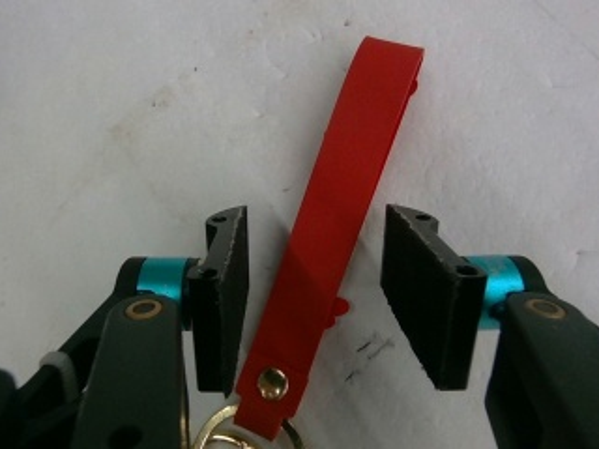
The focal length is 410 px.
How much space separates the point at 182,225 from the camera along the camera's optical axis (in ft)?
0.379

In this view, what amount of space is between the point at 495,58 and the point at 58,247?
139 millimetres

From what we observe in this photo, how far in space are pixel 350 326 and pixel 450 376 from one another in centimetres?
3.9

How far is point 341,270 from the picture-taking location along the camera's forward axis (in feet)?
0.333

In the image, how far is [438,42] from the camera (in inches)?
4.76

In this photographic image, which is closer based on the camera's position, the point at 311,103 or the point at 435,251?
the point at 435,251

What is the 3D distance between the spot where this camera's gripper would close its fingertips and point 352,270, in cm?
1.4

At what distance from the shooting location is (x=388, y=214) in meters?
0.092

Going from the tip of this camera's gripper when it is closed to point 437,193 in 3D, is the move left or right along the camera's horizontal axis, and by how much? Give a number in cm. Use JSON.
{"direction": "right", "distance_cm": 3.5}

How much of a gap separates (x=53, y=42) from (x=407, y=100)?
11.6cm

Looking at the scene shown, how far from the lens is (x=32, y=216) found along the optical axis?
0.119 meters

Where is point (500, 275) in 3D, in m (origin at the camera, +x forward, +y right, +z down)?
(0.071, 0.034, 0.009)

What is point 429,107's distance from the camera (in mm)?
118

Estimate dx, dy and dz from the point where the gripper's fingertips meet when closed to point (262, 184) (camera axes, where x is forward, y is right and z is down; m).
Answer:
(0.004, -0.012, -0.018)

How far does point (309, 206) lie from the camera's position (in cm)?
10.4

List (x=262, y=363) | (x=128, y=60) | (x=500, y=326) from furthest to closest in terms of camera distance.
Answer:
(x=128, y=60) → (x=262, y=363) → (x=500, y=326)

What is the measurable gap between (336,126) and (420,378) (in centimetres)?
6.8

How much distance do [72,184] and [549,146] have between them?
13.7 centimetres

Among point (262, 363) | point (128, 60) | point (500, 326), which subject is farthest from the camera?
point (128, 60)

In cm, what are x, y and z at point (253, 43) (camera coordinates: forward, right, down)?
(12.5, -1.4, -5.6)

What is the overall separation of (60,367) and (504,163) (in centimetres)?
11.3

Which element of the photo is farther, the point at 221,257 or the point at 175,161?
the point at 175,161

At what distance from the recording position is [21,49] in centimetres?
13.1

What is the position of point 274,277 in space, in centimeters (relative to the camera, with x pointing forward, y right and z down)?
(11.1, -0.7, 1.5)

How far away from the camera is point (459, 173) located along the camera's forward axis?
11.4 centimetres

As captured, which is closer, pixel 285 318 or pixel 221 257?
pixel 221 257

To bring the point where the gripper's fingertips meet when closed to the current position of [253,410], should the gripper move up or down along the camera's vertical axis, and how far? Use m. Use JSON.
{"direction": "down", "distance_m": 0.040}
